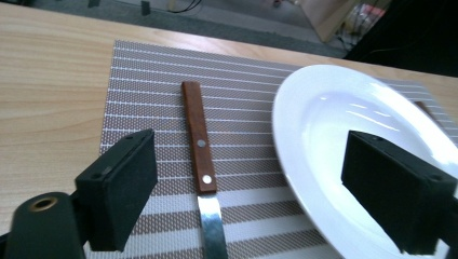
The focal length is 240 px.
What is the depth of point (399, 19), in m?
1.17
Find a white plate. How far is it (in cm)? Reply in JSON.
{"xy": [333, 100], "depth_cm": 23.5}
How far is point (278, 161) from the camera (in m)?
0.20
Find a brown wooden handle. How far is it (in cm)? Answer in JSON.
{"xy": [202, 163], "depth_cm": 16.5}
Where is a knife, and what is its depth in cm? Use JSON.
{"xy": [201, 142], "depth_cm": 17.3}
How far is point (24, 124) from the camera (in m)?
0.15
